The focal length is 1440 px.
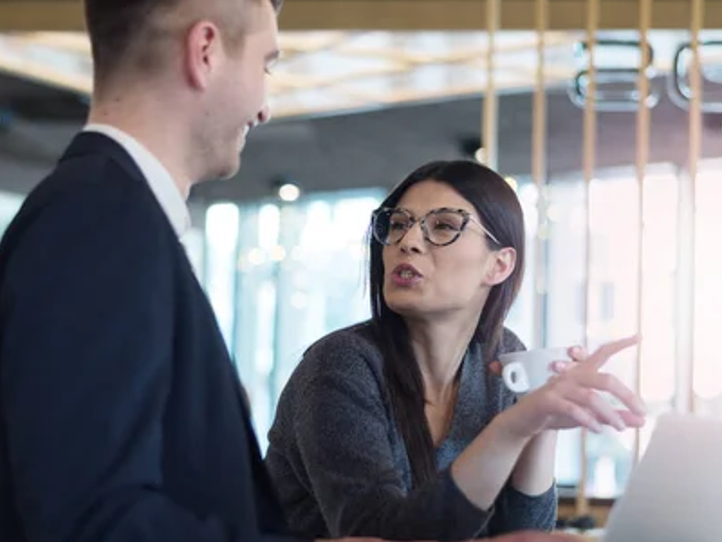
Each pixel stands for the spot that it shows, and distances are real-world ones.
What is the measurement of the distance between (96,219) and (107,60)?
0.25 m

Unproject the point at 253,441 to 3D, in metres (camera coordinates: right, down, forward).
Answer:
(-0.10, 0.16, 1.33)

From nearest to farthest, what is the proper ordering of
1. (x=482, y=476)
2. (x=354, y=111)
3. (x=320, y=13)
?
(x=482, y=476) → (x=320, y=13) → (x=354, y=111)

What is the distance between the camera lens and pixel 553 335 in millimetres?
10474

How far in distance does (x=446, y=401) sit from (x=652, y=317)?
24.5ft

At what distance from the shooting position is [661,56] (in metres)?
7.47

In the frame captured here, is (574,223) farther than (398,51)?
Yes

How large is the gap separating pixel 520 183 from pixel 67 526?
941 cm

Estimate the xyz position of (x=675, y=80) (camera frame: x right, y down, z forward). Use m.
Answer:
(1.17, -0.71, 5.35)

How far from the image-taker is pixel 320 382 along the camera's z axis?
201cm

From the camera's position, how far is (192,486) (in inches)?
49.2

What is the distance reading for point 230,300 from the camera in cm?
1204

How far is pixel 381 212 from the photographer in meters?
2.31

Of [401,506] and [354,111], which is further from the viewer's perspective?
[354,111]

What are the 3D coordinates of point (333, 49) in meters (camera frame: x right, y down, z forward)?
(-0.15, -1.15, 7.50)

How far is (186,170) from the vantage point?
1.39 meters

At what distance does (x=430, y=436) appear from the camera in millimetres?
2103

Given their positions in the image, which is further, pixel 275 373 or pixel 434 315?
pixel 275 373

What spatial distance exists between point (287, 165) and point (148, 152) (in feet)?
30.4

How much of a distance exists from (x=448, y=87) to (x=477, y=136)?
43.0 inches

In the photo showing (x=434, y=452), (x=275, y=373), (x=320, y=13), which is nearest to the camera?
(x=434, y=452)

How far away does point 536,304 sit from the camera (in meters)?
4.19

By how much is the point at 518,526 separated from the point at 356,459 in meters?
0.24
